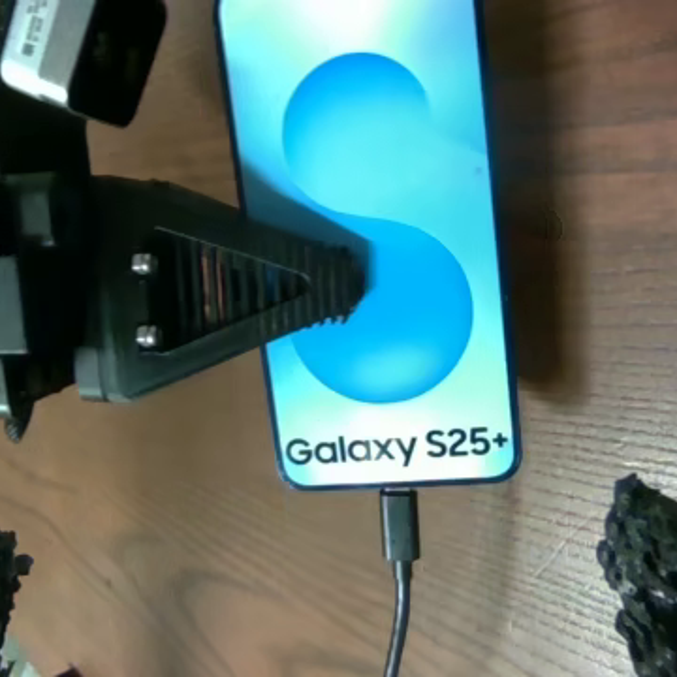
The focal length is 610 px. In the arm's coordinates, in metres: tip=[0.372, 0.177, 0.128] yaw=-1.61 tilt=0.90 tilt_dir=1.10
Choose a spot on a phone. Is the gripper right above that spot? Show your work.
Phone: pixel (350, 72)
Going straight down, the gripper lands at: (625, 425)
Gap right in the picture: about -0.052 m
Gap up in the picture: about 0.101 m
Picture right, in the arm's axes = (cos(yaw), sin(yaw)) = (cos(-1.61), sin(-1.61)) = (-0.039, -0.999)
Picture up, in the arm's axes = (-sin(yaw), cos(yaw)) = (0.999, -0.039)
Move = gap right * picture right + gap up * picture up = -0.052 * (-0.039, -0.999) + 0.101 * (0.999, -0.039) = (0.103, 0.048) m
Goal = tip + move = (0.372, 0.177) + (0.103, 0.048) = (0.475, 0.225) m
Length of the move = sqrt(0.103^2 + 0.048^2) = 0.114 m
Lined up (within 0.02 m)? 0.114 >= 0.02, so no
